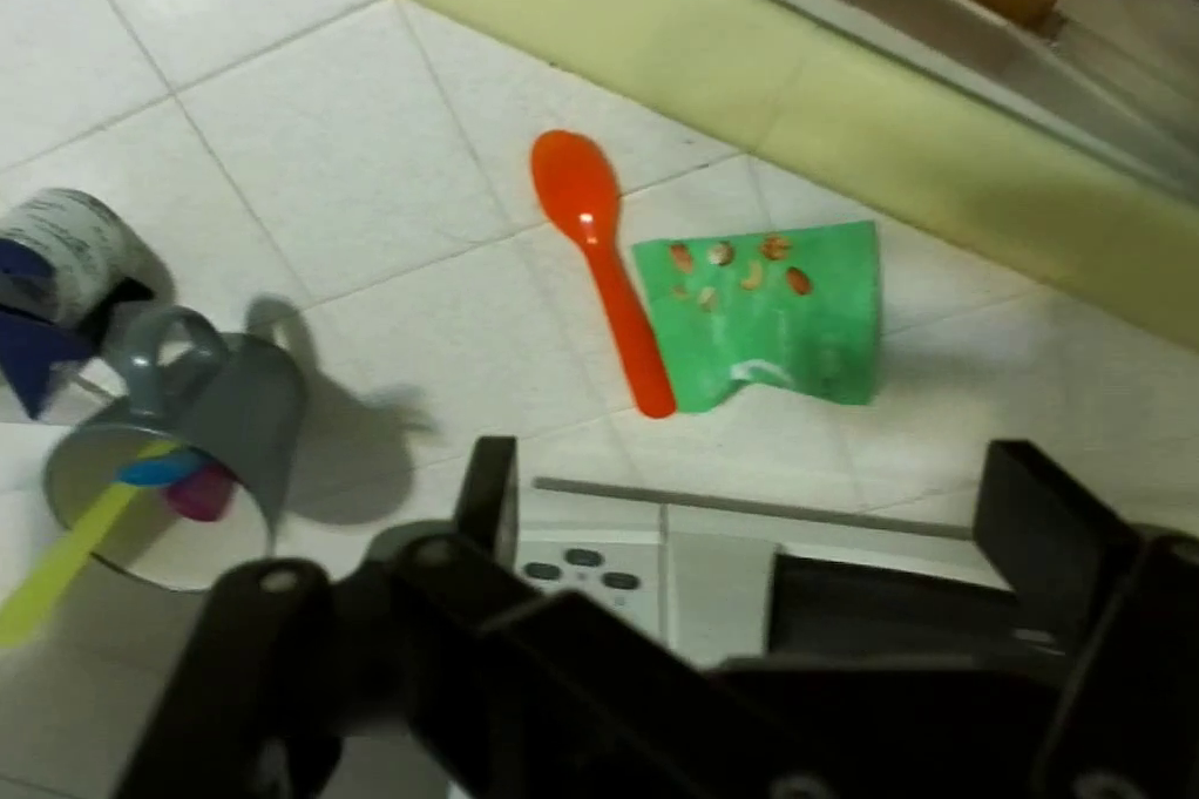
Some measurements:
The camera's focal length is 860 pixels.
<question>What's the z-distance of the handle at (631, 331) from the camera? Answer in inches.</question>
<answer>15.9 inches.</answer>
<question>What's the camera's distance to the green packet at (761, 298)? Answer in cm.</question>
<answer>37.2 centimeters.</answer>
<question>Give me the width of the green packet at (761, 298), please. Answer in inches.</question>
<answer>2.6 inches.</answer>
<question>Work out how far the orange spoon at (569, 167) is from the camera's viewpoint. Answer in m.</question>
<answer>0.361 meters.</answer>
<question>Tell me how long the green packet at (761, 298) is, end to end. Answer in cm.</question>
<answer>9.6 centimeters.</answer>
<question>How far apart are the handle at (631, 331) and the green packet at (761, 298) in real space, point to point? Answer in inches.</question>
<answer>2.5 inches.</answer>
